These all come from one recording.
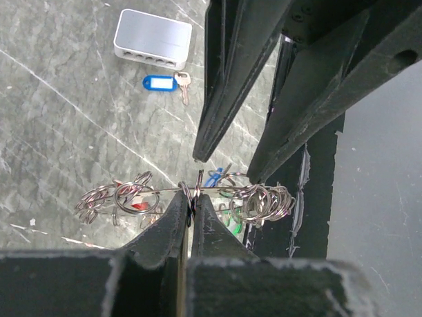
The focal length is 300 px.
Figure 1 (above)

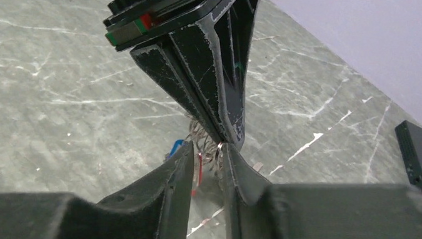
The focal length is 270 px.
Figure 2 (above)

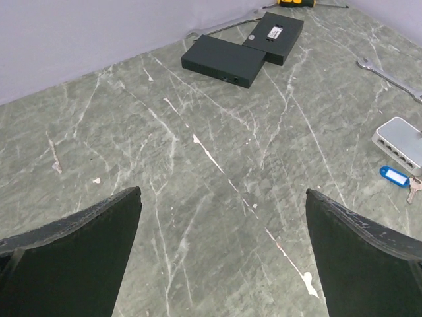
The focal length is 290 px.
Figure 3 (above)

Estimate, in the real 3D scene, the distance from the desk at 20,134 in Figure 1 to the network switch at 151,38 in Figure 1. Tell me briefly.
Close to 21.5 cm.
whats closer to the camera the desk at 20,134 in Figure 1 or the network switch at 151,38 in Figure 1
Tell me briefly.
Closer: the desk
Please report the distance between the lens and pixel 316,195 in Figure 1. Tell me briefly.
Estimated at 43.3 cm.
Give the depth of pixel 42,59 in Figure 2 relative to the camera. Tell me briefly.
About 33.1 cm.
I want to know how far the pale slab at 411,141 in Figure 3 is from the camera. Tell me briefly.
Around 46.5 cm.
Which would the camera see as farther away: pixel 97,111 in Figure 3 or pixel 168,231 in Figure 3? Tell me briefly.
I think pixel 97,111 in Figure 3.
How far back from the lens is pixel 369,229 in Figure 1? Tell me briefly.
Looks like 43.9 cm.
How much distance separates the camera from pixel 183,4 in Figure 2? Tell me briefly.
I'd say 11.6 cm.
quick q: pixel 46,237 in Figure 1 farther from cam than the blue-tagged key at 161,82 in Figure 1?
no
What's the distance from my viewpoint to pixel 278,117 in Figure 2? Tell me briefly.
Depth: 40.6 cm.
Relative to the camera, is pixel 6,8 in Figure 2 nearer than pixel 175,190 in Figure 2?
no
